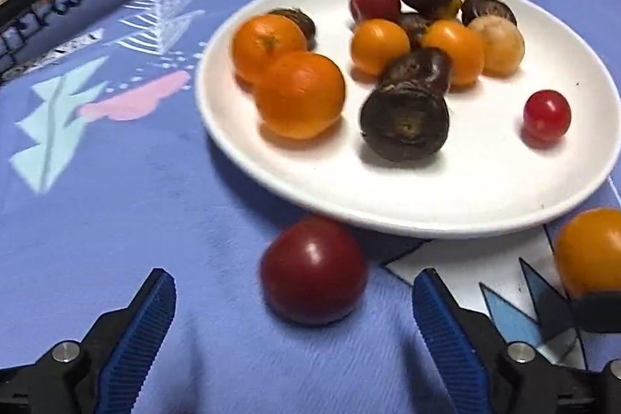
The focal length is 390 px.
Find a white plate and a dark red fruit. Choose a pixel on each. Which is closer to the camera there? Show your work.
White plate: at (487, 181), depth ≈ 17.0 cm
Dark red fruit: at (314, 272), depth ≈ 12.7 cm
Comparison: 12.7 < 17.0
Answer: dark red fruit
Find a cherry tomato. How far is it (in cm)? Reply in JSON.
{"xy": [546, 108], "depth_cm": 16.4}
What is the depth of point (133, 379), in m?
0.077
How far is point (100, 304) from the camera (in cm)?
16.0
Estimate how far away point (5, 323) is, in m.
0.156
